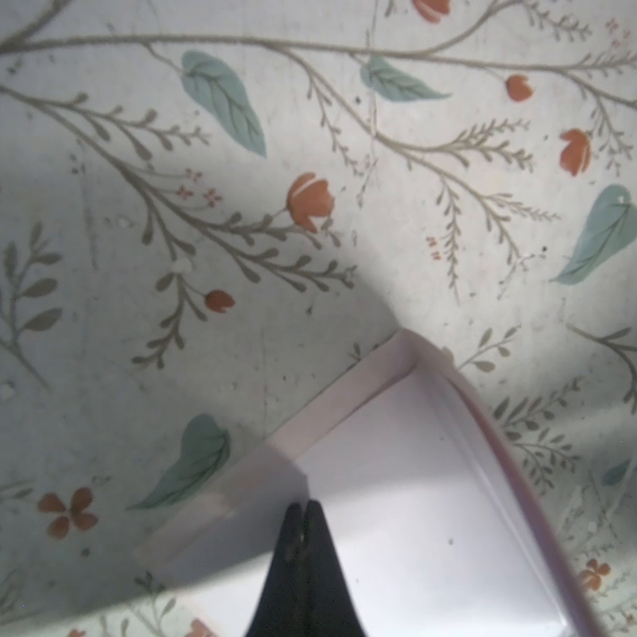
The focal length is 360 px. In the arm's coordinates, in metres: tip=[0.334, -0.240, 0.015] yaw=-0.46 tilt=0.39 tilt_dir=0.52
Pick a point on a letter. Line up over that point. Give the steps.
Letter: at (399, 497)
Going straight down, the gripper lands at: (296, 517)
Offset right in the picture ≈ 0.030 m
Offset up in the picture ≈ 0.000 m
Picture right, in the arm's axes = (cos(yaw), sin(yaw)) = (cos(-0.46), sin(-0.46)) = (0.896, -0.444)
Picture up, in the arm's axes = (-sin(yaw), cos(yaw)) = (0.444, 0.896)
Move = offset right * picture right + offset up * picture up = 0.030 * (0.896, -0.444) + 0.000 * (0.444, 0.896) = (0.027, -0.013) m
Goal = tip + move = (0.334, -0.240) + (0.027, -0.013) = (0.361, -0.253) m
Length of the move = sqrt(0.027^2 + (-0.013)^2) = 0.030 m
Already lined up (within 0.02 m)? 0.030 >= 0.02, so no
